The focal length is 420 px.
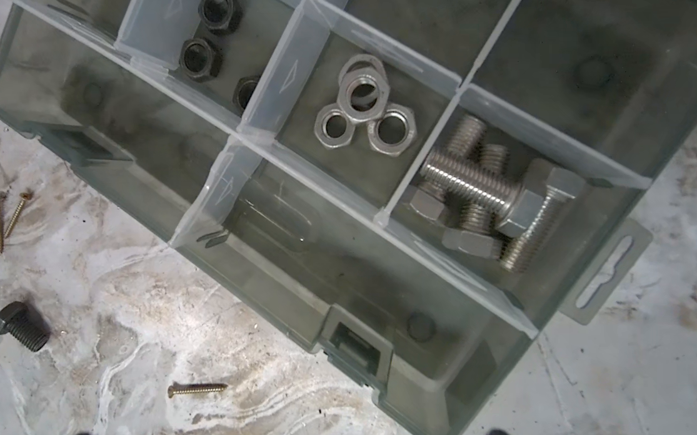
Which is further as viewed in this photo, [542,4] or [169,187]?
[169,187]

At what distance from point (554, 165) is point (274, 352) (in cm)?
17.4

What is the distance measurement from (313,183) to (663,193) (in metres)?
0.163

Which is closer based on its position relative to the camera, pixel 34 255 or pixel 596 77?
pixel 596 77

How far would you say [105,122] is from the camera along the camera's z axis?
25.2cm

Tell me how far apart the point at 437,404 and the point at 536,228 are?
0.093 metres

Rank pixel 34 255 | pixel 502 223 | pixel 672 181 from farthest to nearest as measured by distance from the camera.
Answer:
pixel 34 255 → pixel 672 181 → pixel 502 223

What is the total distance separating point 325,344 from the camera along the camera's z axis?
0.196 m

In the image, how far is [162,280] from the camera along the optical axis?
258 millimetres

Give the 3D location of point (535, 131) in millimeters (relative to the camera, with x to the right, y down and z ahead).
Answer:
(73, -32, 181)

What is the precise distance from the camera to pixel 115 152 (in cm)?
24.7

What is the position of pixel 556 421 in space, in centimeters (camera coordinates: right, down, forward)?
(10.4, 9.8, 23.3)

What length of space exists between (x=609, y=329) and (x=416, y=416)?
0.104 meters

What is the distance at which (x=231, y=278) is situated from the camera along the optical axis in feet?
0.674

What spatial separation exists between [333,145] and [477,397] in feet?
0.422

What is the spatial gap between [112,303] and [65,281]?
4.0 centimetres

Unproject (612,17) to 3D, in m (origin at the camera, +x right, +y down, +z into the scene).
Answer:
(0.117, -0.085, 0.209)

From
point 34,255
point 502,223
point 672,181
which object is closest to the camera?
point 502,223

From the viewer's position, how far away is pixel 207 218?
0.211 m

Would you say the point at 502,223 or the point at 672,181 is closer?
the point at 502,223

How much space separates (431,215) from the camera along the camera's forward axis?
8.05 inches

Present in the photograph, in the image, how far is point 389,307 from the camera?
0.780 ft

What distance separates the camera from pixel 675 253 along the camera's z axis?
0.715 ft
